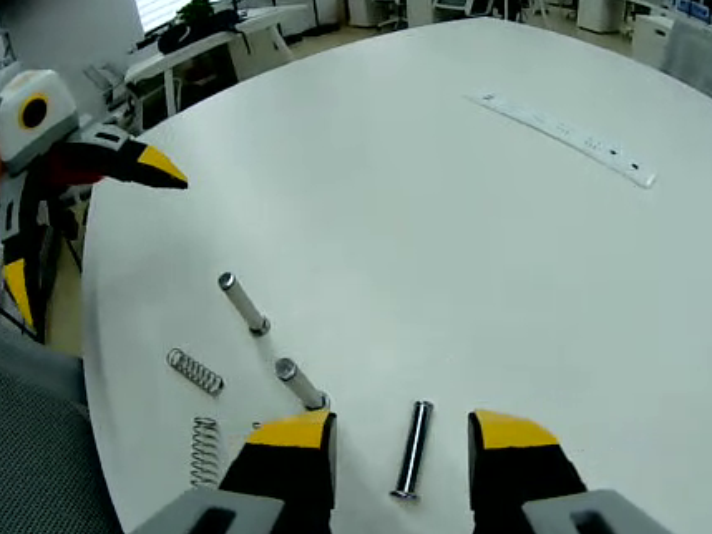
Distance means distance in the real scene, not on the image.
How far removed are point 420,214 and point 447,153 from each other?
0.106 meters

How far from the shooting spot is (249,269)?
0.985ft

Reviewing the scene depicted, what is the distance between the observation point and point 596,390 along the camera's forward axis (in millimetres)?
175

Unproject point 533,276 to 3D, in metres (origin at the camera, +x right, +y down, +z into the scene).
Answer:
(0.134, 0.008, 0.242)

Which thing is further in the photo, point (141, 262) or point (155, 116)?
point (155, 116)

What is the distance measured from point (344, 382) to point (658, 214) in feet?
1.104

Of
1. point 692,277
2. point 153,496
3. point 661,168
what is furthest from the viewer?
point 661,168

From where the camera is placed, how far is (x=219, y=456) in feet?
0.644

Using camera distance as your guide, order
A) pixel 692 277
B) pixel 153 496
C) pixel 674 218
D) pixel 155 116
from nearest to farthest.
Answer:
pixel 153 496 < pixel 692 277 < pixel 674 218 < pixel 155 116

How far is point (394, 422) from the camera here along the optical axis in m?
0.196

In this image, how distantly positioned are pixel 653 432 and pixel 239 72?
3.183m

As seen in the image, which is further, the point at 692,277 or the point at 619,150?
the point at 619,150

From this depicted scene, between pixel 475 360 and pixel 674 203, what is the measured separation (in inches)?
11.75

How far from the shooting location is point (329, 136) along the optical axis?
1.410ft

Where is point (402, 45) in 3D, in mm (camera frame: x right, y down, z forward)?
(93, -515, 691)

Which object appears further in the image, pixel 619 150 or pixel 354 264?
pixel 619 150

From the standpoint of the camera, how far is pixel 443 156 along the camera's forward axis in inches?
14.15

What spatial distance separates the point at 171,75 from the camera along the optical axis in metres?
1.605

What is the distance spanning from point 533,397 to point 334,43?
4.321 meters

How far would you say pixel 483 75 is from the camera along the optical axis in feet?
1.686

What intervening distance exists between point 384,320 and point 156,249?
0.270 meters

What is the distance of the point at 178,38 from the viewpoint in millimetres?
1547

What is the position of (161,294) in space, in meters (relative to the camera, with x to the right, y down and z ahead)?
(-0.189, 0.028, 0.301)
